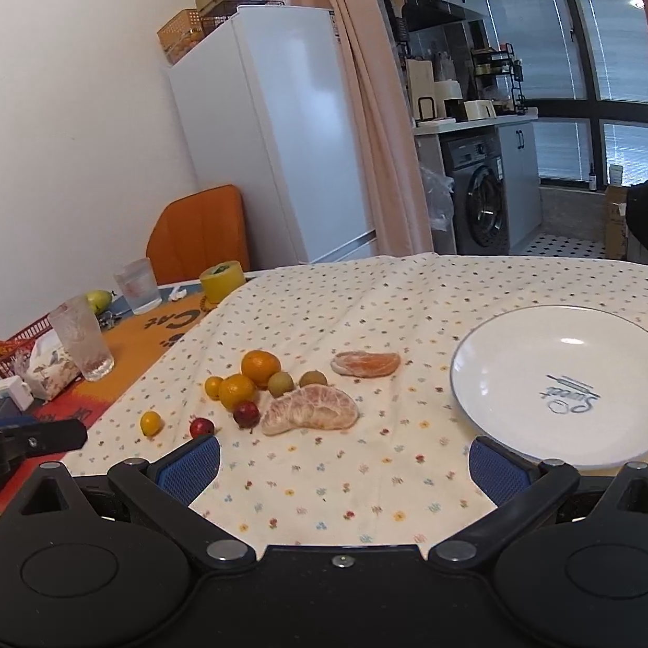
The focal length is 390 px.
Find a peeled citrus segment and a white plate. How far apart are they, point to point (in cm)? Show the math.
Peeled citrus segment: at (358, 364), depth ≈ 39.0 cm
White plate: at (576, 385), depth ≈ 30.4 cm
Offset in the image plane ≈ 19.4 cm
Depth offset = 39.0 − 30.4 = 8.6 cm
Distance = √(offset in the image plane² + depth offset²) = √(19.4² + 8.6²) = 21.2 cm
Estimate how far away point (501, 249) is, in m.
2.061
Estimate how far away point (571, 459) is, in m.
0.242
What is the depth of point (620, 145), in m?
1.878
